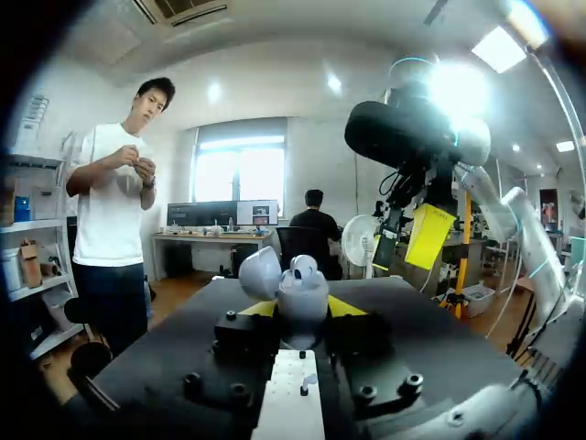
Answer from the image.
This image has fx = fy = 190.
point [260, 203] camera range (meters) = 2.53
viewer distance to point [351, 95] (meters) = 2.13
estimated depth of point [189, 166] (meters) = 2.85
